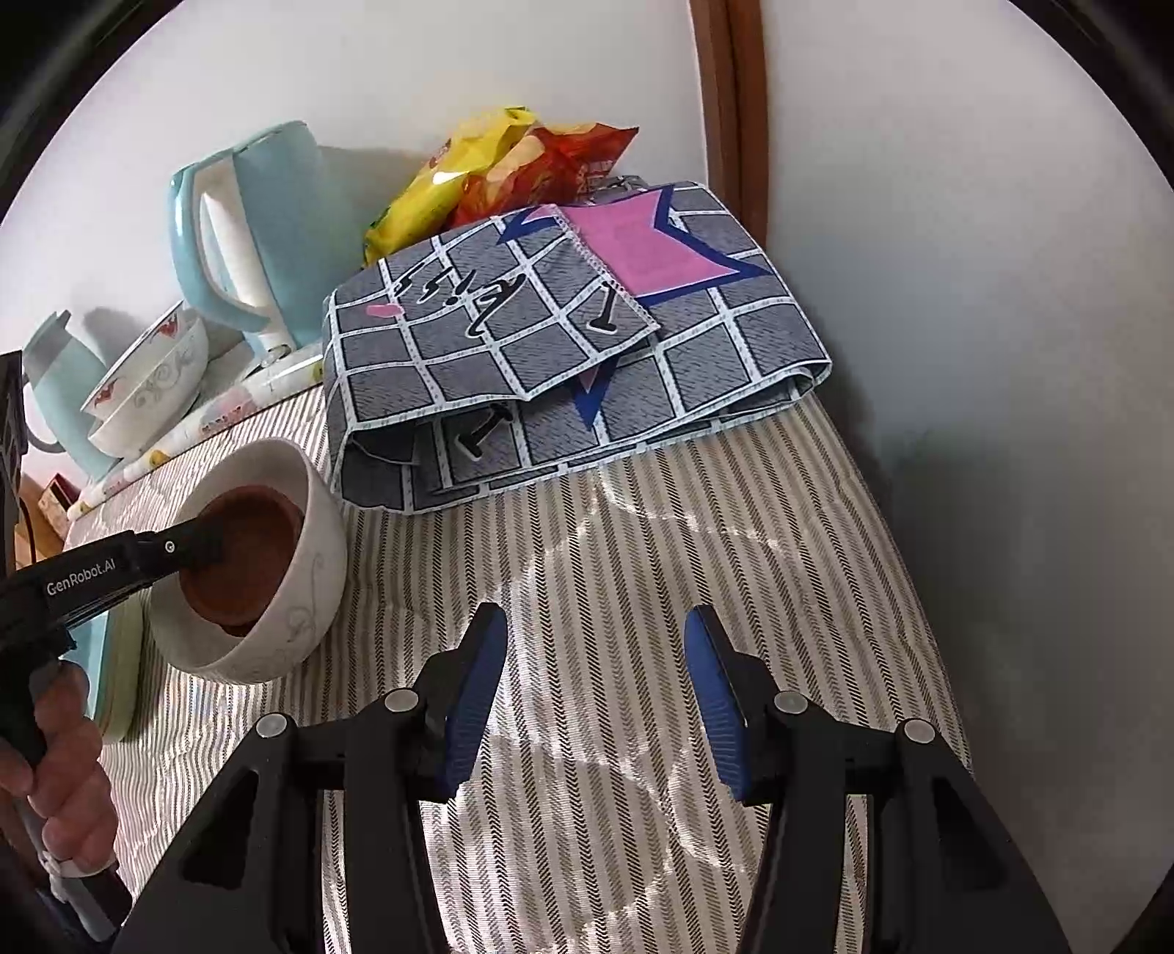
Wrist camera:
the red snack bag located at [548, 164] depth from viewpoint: 0.226 m.
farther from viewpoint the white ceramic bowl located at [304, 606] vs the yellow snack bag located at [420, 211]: The yellow snack bag.
